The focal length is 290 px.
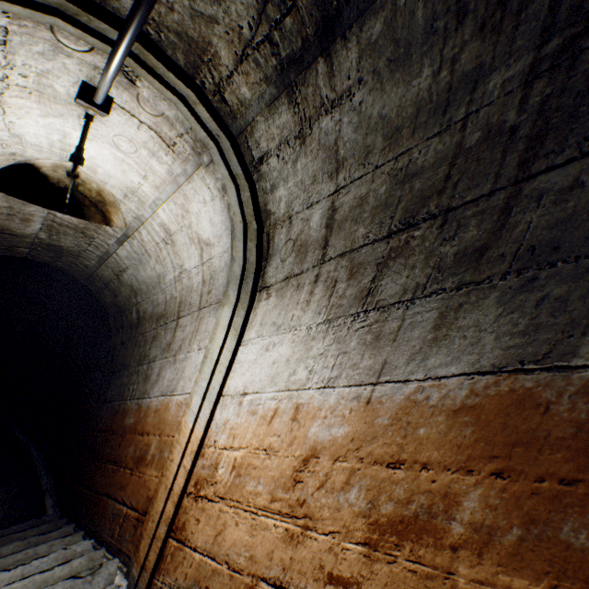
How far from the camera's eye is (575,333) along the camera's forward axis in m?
0.77

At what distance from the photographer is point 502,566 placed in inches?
31.0

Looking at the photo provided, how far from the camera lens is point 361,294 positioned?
1.22m

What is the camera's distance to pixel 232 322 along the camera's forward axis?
67.5 inches

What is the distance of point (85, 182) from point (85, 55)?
0.44 m

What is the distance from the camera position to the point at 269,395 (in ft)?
4.84

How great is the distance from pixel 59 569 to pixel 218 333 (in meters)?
2.28

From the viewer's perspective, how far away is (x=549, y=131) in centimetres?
85

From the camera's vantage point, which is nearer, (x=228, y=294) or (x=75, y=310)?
(x=228, y=294)

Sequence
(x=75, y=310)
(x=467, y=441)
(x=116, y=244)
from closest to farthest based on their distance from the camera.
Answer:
1. (x=467, y=441)
2. (x=116, y=244)
3. (x=75, y=310)

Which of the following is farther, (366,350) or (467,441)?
(366,350)

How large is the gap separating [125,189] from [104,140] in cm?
33

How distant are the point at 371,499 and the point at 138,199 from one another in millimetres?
1937

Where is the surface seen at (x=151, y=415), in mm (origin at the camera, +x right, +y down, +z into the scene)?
(-1116, 944, 2297)

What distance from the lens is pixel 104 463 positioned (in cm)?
277

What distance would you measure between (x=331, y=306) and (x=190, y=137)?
1012 mm

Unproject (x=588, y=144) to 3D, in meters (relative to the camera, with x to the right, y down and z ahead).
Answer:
(0.80, -0.41, 0.80)

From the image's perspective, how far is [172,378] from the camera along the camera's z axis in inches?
85.4

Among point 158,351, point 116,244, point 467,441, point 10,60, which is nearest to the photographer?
point 467,441

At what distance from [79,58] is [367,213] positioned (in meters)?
1.23

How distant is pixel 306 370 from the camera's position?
1.34m

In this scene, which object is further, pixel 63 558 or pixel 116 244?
pixel 63 558

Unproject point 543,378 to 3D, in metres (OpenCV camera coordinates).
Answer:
(0.67, 0.23, 0.80)
